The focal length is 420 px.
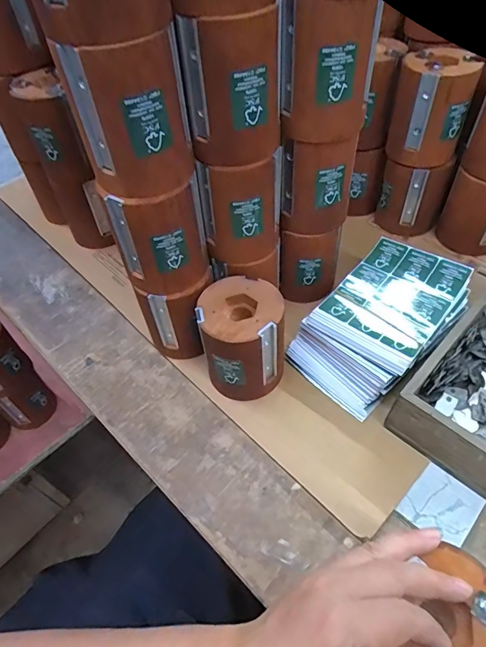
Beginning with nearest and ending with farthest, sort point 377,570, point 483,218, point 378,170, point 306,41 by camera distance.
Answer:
point 377,570, point 306,41, point 483,218, point 378,170

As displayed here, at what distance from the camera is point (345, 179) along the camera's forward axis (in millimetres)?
400

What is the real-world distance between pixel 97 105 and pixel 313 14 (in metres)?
0.162

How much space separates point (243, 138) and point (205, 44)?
0.218 feet

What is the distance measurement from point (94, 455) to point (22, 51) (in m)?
0.834

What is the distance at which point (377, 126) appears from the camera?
50.5cm

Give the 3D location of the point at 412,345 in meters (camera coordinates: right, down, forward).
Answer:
(0.156, 0.020, 0.384)

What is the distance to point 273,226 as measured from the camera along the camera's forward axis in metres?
0.395

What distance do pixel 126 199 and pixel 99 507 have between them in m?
0.939

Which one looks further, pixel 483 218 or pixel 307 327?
pixel 483 218

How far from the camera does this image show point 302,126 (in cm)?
35.1

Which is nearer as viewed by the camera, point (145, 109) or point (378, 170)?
point (145, 109)

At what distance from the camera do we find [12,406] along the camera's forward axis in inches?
24.78

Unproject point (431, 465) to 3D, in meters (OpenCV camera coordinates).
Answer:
(0.167, 0.126, 0.371)

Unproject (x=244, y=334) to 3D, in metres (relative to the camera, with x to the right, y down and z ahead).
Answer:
(0.001, 0.009, 0.350)

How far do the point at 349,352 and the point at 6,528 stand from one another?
821mm

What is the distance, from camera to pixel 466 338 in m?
0.419

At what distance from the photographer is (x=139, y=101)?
0.267 metres

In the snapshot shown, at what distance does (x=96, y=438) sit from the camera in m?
1.019

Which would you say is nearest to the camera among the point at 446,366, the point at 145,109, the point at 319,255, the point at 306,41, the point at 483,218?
the point at 145,109

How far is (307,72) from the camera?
31.7cm

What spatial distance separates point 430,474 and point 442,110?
1.218ft

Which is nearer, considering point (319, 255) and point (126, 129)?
point (126, 129)
